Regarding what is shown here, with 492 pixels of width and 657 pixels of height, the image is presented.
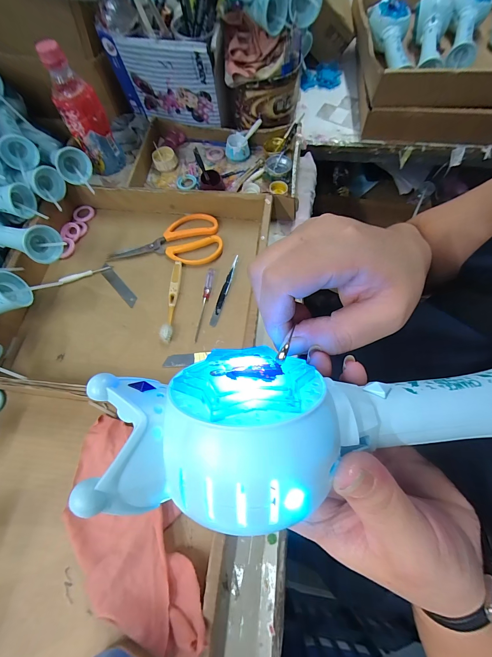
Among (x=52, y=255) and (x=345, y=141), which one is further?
(x=345, y=141)

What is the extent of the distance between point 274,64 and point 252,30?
0.185 ft

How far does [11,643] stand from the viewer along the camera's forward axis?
0.29 metres

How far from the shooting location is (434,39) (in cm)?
55.2

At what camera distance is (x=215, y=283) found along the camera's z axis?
0.45 metres

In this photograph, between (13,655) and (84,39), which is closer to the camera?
(13,655)

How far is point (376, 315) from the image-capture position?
138mm

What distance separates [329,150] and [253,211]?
258 millimetres

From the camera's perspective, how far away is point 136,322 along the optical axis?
1.395 ft

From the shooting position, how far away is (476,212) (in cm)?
23.6

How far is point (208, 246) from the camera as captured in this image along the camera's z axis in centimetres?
47.1

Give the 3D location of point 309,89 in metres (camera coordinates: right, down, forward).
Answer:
(0.146, -0.549, 0.651)

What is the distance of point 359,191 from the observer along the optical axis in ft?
2.84

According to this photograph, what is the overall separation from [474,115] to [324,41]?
364 mm

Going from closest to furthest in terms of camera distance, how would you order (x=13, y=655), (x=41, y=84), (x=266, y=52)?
(x=13, y=655) → (x=266, y=52) → (x=41, y=84)

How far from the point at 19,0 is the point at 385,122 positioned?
60.9 centimetres

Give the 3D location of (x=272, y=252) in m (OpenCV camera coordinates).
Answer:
(0.014, -0.040, 0.147)

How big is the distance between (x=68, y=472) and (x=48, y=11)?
639 millimetres

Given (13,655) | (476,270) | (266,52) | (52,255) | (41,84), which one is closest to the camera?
(476,270)

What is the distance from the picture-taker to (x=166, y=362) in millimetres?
400

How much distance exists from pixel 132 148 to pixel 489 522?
2.322 feet

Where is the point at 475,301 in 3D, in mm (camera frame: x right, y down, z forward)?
(176, -21, 216)

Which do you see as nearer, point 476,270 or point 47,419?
point 476,270
